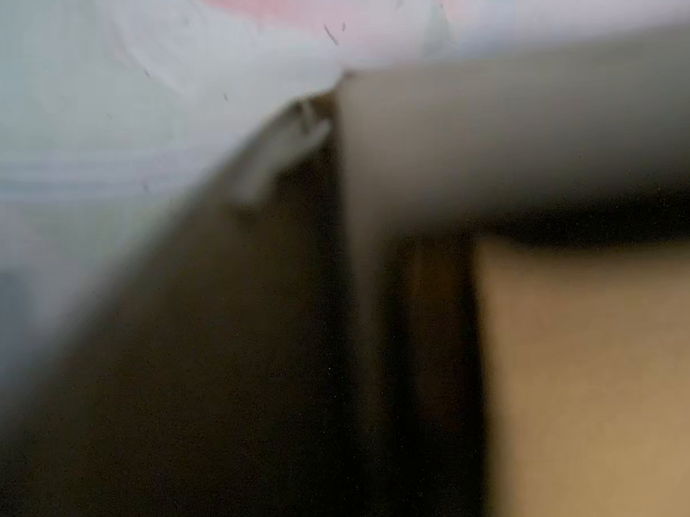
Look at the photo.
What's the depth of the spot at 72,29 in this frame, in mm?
The spot at 72,29 sits about 202 mm away.
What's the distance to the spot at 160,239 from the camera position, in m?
0.171 m or so.
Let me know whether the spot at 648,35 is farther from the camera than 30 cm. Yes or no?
No.
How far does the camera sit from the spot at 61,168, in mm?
It's about 183 mm away.
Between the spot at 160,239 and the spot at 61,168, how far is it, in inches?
It comes to 1.9 in.
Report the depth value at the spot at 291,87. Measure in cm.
It's about 18.9 cm away.
